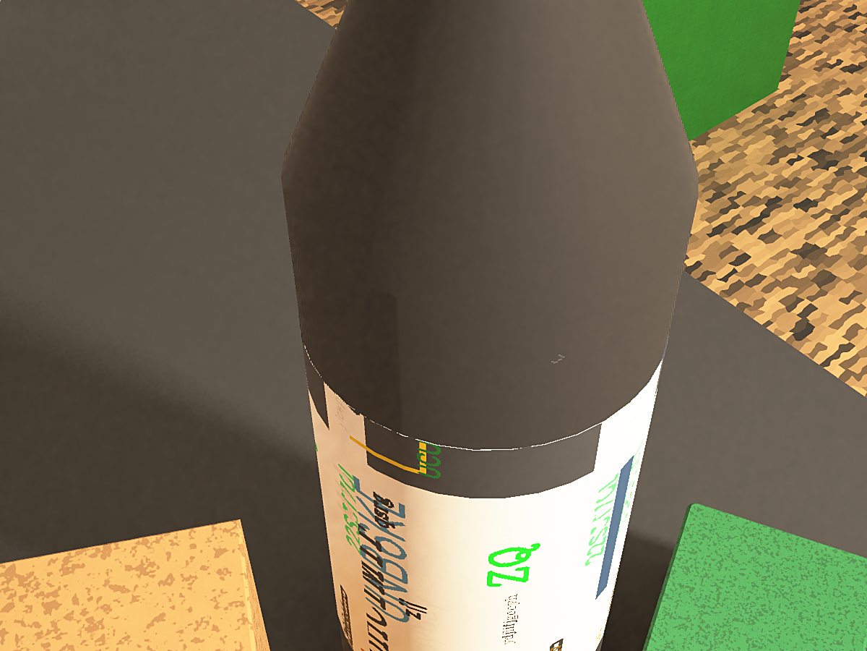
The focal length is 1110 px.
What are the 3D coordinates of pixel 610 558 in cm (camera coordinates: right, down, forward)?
(4.1, 5.4, 25.6)

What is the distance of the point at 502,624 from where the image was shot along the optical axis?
0.817 ft

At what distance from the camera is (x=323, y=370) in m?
0.212

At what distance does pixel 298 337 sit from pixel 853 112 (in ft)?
5.118

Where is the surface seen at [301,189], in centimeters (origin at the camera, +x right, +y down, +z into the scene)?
(-2.3, -2.3, 18.9)

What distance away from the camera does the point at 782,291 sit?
1.484 meters

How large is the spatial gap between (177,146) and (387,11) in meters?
0.367

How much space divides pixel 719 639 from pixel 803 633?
0.023 m

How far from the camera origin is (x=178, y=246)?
46.6cm

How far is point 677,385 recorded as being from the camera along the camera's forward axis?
41.1cm

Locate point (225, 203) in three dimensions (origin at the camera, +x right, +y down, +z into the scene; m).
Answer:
(-0.091, -0.053, 0.485)

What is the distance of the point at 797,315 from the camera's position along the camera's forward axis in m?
1.453

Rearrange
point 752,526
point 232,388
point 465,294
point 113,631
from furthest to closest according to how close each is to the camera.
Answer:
point 232,388
point 752,526
point 113,631
point 465,294

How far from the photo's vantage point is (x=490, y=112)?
6.47 inches

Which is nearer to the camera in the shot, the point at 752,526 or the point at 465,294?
the point at 465,294

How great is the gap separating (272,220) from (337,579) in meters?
0.231

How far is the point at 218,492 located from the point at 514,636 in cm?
15.6

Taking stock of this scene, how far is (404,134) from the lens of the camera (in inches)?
6.67

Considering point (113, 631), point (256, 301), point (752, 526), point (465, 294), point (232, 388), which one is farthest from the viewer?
point (256, 301)

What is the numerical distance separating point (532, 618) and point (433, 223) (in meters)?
0.115

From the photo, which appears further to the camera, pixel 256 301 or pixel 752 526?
pixel 256 301

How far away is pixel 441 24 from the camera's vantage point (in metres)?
0.161
